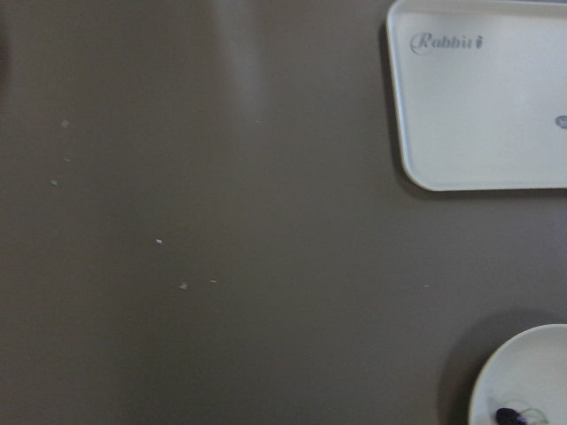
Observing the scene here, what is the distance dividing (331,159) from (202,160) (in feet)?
0.43

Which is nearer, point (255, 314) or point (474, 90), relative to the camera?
point (255, 314)

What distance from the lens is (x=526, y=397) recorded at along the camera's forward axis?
1.321ft

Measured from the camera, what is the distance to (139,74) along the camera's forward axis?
0.42 m

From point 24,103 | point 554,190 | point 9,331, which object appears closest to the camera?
point 9,331

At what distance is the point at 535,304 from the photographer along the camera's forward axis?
1.382 feet

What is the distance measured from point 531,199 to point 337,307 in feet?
0.79

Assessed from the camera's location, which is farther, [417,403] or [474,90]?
[474,90]

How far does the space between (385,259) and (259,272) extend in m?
0.13

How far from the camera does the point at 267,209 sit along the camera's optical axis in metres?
0.41

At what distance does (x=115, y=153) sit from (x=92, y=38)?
128 mm

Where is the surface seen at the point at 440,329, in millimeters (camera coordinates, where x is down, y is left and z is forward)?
(114, -155, 408)

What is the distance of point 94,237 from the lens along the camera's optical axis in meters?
0.39

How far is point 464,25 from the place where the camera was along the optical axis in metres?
0.47

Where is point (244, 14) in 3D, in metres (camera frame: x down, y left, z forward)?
(-0.217, 0.043, 0.446)

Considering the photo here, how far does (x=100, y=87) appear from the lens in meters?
0.42

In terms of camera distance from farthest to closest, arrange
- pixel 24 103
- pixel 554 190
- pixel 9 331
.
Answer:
pixel 554 190 → pixel 24 103 → pixel 9 331

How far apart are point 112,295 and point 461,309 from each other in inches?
13.36

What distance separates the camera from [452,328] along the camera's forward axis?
40.9 centimetres

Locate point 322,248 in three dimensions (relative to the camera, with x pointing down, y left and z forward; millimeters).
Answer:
(33, -39, 411)

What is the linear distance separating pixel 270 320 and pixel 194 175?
16.1cm

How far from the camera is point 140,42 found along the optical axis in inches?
16.93

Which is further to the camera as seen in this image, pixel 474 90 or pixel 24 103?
pixel 474 90
